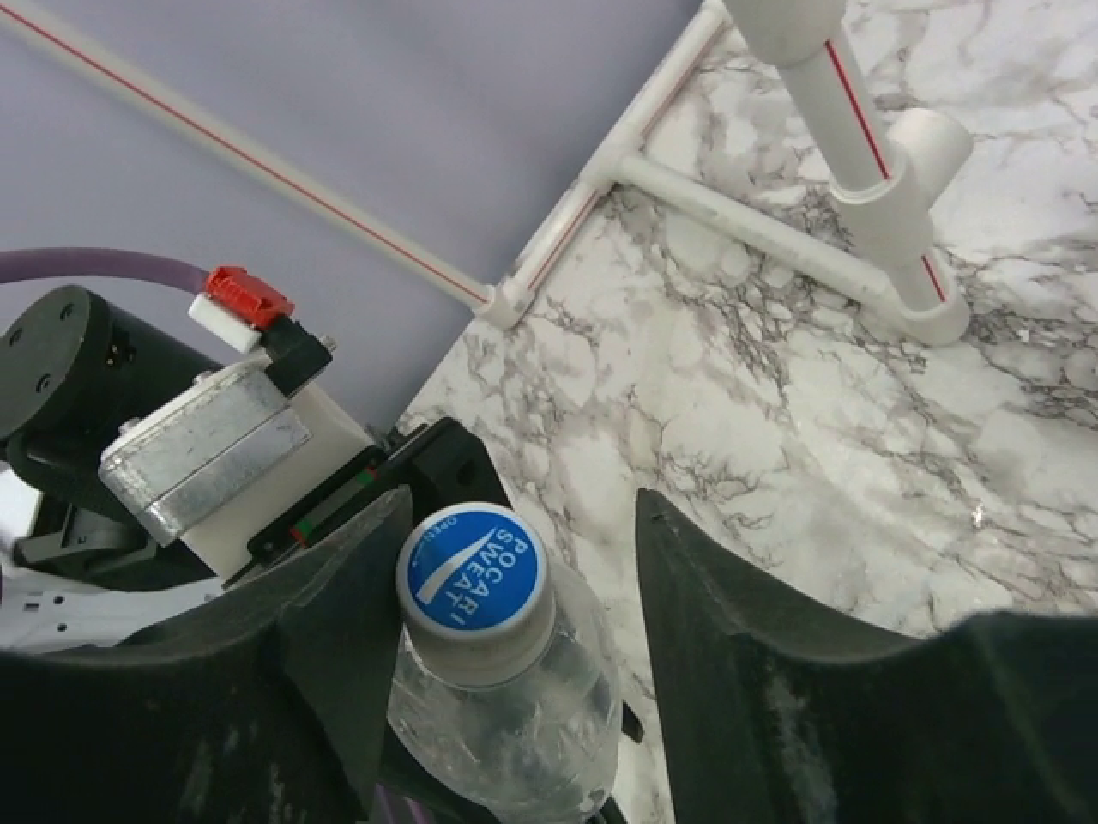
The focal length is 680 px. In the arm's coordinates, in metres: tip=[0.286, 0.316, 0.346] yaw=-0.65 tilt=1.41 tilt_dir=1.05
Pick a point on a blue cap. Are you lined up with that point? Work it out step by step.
Blue cap: pixel (472, 572)
Where the gripper would land, going straight down: (907, 667)
Error right in the picture ≈ 0.002 m
Error up in the picture ≈ -0.020 m (measured parallel to the ground, though from here the point appears above the landing spot)
Picture right, in the arm's axes = (cos(yaw), sin(yaw)) = (cos(-0.65), sin(-0.65)) = (0.796, -0.605)
Picture up, in the arm's axes = (-sin(yaw), cos(yaw)) = (0.605, 0.796)
Move = error right * picture right + error up * picture up = 0.002 * (0.796, -0.605) + (-0.020) * (0.605, 0.796) = (-0.011, -0.017) m
New position = tip + move = (0.286, 0.316) + (-0.011, -0.017) = (0.275, 0.299) m
Length of the move = sqrt((-0.011)^2 + (-0.017)^2) = 0.02025 m
Lined up (within 0.02 m)? 0.02025 >= 0.02, so no
